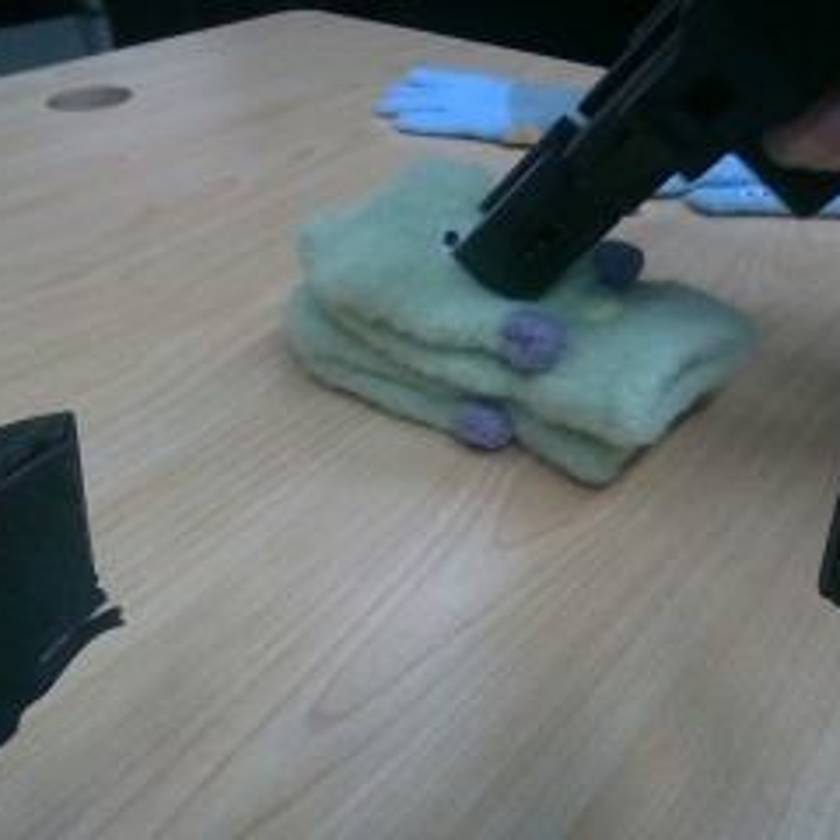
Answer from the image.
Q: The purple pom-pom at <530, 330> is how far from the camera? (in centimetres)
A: That's 18.2 cm.
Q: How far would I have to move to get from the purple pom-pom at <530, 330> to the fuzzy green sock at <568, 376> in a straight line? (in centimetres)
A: approx 1.5 cm
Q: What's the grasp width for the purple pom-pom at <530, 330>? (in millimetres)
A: Probably around 15 mm.
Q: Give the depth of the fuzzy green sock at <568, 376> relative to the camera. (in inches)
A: I'd say 7.3 in.
